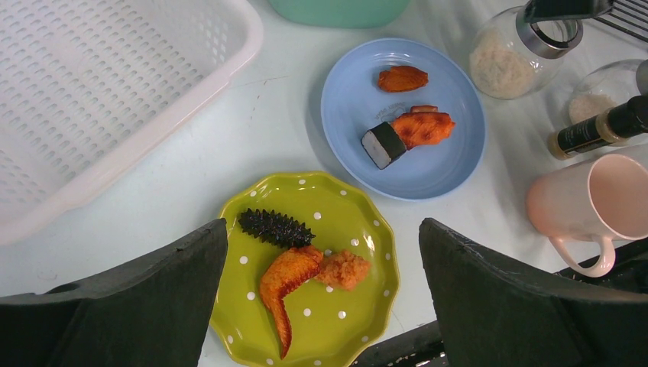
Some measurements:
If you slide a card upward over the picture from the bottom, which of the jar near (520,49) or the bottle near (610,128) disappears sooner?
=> The bottle
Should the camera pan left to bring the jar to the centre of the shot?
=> No
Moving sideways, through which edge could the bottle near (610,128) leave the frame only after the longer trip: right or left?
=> Left
